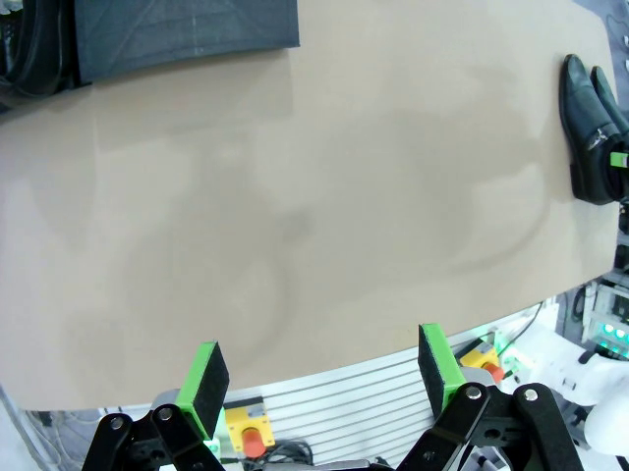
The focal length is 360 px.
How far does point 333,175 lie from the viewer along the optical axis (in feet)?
1.337

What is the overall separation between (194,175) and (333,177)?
158 millimetres

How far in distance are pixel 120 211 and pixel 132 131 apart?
87 millimetres

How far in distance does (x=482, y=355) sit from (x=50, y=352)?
753 millimetres

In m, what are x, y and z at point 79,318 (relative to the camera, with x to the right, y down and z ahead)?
(-0.283, 0.092, 0.353)

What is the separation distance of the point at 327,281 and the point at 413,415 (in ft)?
1.570

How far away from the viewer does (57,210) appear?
0.324 meters

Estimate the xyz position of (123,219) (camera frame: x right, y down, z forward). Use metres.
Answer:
(-0.211, -0.024, 0.350)

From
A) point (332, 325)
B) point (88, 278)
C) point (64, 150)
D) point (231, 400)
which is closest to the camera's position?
point (64, 150)

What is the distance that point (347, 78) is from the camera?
1.270ft

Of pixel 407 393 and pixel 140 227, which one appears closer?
pixel 140 227

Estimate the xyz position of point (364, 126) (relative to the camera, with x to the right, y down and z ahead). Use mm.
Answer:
(56, -136, 405)

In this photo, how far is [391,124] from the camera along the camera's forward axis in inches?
16.29

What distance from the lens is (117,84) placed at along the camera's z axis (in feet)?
1.040

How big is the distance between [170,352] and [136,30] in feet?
1.165

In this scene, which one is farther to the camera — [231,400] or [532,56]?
[231,400]

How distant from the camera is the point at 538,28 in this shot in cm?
45.1

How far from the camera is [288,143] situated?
1.264ft

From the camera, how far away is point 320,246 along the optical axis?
16.55 inches

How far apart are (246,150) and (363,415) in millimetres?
566

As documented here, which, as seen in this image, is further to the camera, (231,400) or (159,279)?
(231,400)

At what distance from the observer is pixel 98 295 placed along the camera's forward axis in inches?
14.01

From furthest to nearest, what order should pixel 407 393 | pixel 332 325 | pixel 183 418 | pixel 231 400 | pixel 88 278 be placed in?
pixel 407 393, pixel 231 400, pixel 332 325, pixel 88 278, pixel 183 418
